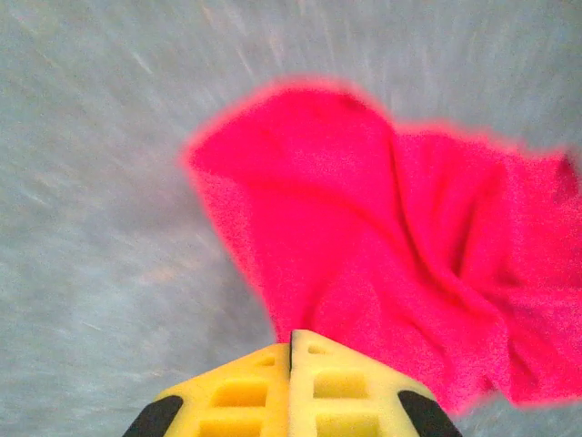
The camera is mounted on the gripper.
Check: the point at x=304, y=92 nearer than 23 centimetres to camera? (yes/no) no
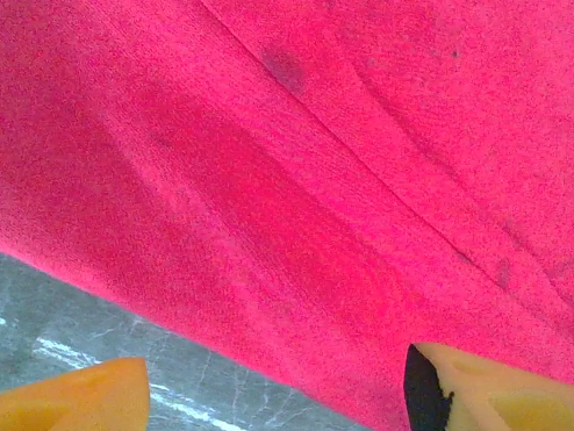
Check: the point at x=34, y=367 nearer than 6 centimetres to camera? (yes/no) no
